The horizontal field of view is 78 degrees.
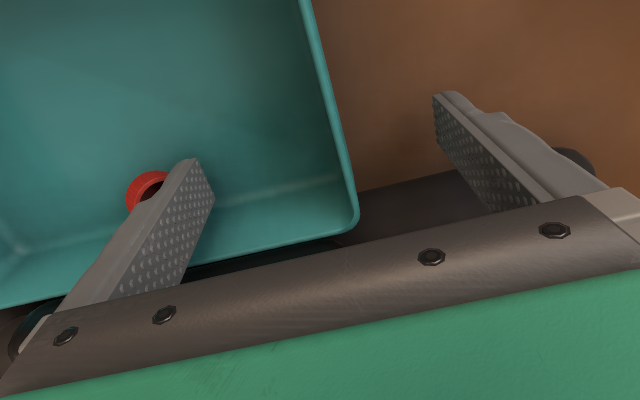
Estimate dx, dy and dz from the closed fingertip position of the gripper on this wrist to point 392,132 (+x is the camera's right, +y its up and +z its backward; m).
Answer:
(0.038, 0.011, -0.013)

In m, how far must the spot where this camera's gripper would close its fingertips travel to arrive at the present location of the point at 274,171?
0.03

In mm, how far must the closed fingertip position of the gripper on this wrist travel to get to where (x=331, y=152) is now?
16

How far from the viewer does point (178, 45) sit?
0.17 m

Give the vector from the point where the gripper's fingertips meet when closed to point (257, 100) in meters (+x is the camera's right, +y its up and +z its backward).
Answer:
(-0.028, 0.024, -0.001)

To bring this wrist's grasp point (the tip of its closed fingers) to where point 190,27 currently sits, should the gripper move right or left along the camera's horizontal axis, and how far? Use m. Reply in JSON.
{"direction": "left", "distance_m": 0.054}

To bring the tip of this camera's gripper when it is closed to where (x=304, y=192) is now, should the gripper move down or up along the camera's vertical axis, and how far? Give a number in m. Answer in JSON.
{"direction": "down", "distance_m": 0.019}

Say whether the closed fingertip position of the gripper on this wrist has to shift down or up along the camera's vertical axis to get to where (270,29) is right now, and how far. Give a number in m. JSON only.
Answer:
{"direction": "up", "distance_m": 0.050}

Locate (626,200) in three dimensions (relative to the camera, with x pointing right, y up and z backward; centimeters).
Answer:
(6.3, 0.0, -8.1)

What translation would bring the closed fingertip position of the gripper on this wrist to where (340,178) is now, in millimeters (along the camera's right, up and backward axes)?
(12, -12, -17)

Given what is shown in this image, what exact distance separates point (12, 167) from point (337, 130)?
174 mm

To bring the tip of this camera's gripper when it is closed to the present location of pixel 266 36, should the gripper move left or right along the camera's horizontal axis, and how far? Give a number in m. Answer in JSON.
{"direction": "left", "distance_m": 0.022}

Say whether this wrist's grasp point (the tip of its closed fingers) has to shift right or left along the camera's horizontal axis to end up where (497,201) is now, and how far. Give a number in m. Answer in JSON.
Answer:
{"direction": "right", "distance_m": 0.055}

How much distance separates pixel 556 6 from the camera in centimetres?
16.9

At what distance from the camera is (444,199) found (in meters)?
0.18

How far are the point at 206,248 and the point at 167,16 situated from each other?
4.01 inches

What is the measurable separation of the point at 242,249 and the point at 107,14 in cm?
11.5

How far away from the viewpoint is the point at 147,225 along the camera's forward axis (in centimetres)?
13.5

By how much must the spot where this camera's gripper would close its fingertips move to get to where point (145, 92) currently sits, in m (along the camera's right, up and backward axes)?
(-0.080, 0.027, 0.002)

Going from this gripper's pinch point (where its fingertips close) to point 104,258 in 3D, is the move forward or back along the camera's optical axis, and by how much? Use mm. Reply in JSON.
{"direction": "back", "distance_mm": 62}
